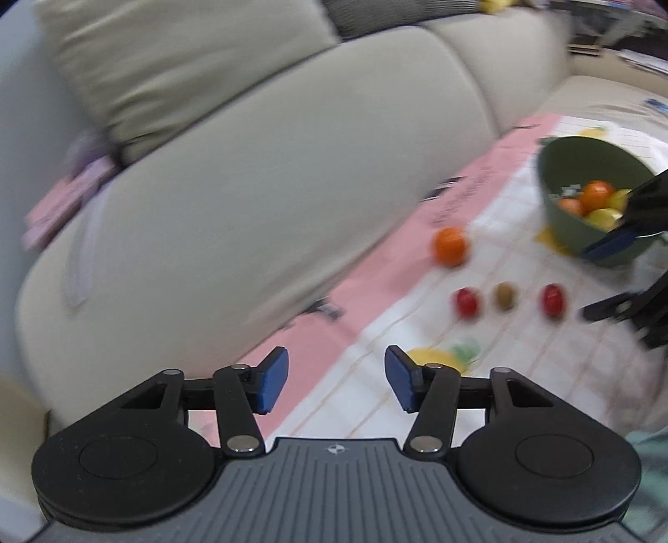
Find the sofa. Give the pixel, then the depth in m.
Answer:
(250, 166), 0.391 m

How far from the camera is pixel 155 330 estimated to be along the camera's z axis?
37.3 centimetres

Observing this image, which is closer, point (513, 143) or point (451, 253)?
point (451, 253)

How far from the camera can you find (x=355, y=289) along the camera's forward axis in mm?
413

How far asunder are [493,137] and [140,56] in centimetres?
67.6

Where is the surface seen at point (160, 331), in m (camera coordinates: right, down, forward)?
(-0.244, 0.074, 0.376)

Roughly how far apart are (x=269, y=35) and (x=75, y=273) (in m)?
0.46

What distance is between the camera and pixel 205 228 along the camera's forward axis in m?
0.38

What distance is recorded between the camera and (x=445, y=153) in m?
0.51

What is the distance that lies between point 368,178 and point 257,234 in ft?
0.61

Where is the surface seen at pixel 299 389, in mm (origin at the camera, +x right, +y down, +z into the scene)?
(-43, 127, 341)

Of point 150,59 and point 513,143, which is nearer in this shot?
point 150,59

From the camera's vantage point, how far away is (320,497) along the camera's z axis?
0.04 meters

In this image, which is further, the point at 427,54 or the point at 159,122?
the point at 427,54

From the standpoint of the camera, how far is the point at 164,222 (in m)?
0.36

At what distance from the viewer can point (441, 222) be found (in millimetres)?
427

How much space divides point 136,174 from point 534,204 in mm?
575

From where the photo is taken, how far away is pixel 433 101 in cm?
48.2
